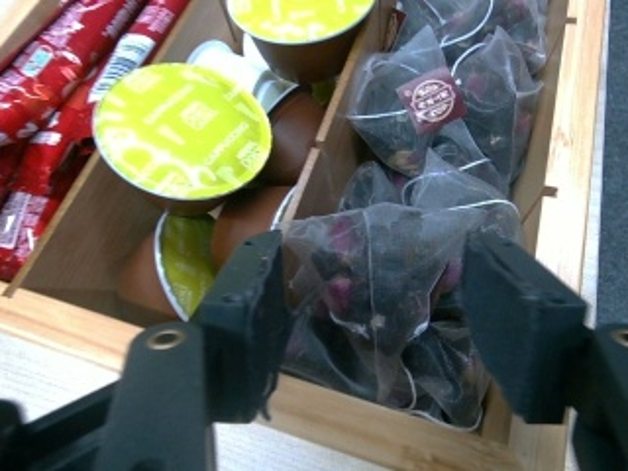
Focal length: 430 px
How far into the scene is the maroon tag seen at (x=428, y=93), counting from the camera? 0.155 m.
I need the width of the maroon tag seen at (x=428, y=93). 0.019 m.
